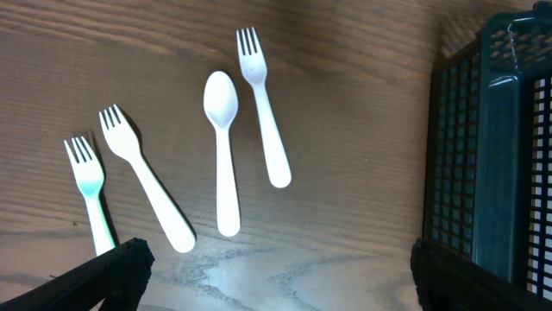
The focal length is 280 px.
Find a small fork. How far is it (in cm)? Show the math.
Pixel: (122, 138)
Edges: (104, 109), (187, 251)
Size in pixels = √((187 - 104)² + (251 - 109)²) = 164 px
Real size ≈ 16.1 cm
Distance from the camera = focal length × real size / size in pixels = 280 × 16.1 / 164 = 27.5 cm
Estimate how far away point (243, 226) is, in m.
0.281
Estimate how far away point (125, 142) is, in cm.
26.8
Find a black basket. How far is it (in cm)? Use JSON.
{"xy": [486, 100], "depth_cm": 21.7}
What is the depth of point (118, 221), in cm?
27.1
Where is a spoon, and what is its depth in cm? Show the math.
Pixel: (219, 95)
Edges: (220, 71), (223, 235)
Size in pixels = √((223 - 220)² + (235 - 71)²) = 164 px
Real size ≈ 16.2 cm
Distance from the camera = focal length × real size / size in pixels = 280 × 16.2 / 164 = 27.7 cm
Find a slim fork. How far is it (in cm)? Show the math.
Pixel: (250, 52)
Edges: (244, 29), (283, 187)
Size in pixels = √((283 - 244)² + (187 - 29)²) = 163 px
Real size ≈ 16.5 cm
Distance from the camera = focal length × real size / size in pixels = 280 × 16.5 / 163 = 28.3 cm
